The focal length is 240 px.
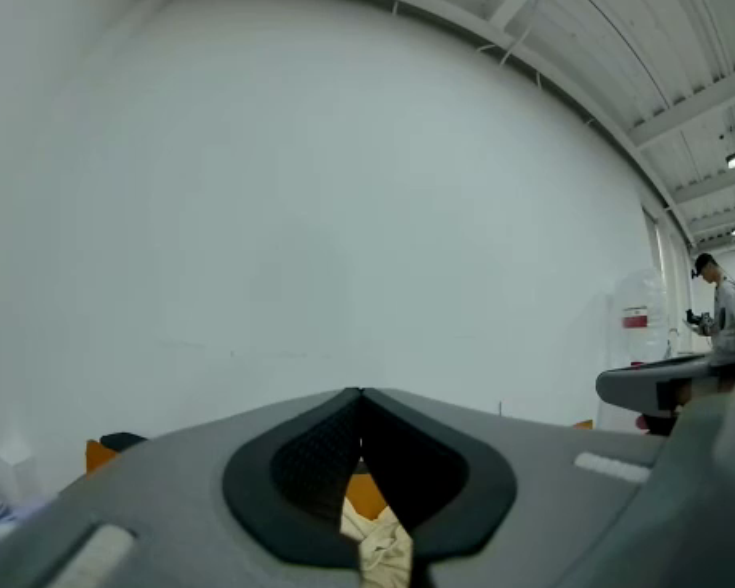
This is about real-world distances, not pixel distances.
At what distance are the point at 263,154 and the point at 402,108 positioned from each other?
580mm

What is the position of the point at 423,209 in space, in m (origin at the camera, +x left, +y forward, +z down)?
(-0.187, 0.756, -0.278)

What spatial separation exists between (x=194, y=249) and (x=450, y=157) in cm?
92.6

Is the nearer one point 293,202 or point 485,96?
point 293,202

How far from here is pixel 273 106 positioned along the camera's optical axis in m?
0.64

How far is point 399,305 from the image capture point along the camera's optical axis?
69.7 centimetres

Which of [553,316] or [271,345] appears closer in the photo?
[271,345]

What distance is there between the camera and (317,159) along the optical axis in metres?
0.67

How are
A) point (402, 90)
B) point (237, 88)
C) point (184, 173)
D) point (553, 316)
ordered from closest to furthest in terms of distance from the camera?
1. point (184, 173)
2. point (237, 88)
3. point (402, 90)
4. point (553, 316)

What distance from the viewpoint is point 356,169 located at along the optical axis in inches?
27.67

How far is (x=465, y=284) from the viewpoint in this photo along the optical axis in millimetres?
773

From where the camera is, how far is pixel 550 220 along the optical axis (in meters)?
0.96

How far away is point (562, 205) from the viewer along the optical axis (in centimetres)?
102.2

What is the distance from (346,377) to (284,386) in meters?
0.16

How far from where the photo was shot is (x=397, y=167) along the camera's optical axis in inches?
29.42

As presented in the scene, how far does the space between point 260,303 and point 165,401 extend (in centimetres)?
36.9

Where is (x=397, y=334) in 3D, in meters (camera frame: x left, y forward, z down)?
(-0.087, 0.687, 0.115)
